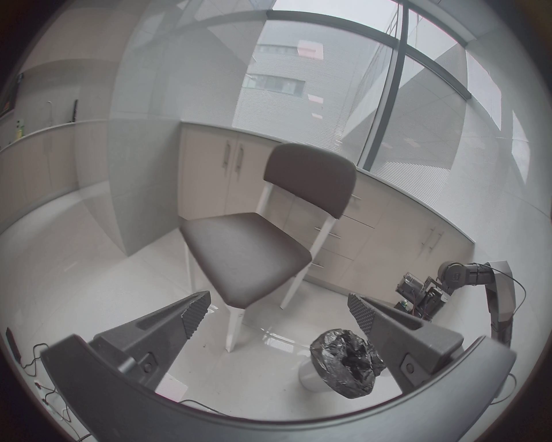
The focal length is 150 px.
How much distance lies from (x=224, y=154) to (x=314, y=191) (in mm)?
525

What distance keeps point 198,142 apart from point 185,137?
0.120m

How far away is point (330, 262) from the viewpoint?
32.93 inches

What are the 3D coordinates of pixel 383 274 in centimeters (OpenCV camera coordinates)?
(66.8, 33.5, 76.6)

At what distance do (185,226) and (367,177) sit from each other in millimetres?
768

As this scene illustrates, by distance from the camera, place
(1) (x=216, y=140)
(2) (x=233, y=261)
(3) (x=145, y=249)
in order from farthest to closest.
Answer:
(3) (x=145, y=249) > (1) (x=216, y=140) > (2) (x=233, y=261)

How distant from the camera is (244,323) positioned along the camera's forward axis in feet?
2.089

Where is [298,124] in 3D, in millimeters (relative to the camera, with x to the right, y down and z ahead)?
(183, -786, 1081)

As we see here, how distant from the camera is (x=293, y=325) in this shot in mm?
687

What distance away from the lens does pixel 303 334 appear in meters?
0.655

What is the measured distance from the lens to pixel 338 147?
106.9cm

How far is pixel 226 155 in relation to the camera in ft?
2.400

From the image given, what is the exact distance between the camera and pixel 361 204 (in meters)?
0.657

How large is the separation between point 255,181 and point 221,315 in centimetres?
70.7

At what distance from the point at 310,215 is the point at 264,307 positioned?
1.834ft

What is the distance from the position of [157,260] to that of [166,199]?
40.1 cm

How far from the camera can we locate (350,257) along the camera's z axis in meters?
0.789

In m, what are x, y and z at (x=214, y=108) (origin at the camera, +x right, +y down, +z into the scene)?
(-0.454, -0.824, 0.887)

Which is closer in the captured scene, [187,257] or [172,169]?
[187,257]

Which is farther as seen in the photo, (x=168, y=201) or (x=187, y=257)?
(x=168, y=201)

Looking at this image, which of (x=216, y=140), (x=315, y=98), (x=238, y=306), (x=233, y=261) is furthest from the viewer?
(x=315, y=98)

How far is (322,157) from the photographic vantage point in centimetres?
48.7

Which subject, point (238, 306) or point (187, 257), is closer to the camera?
point (238, 306)
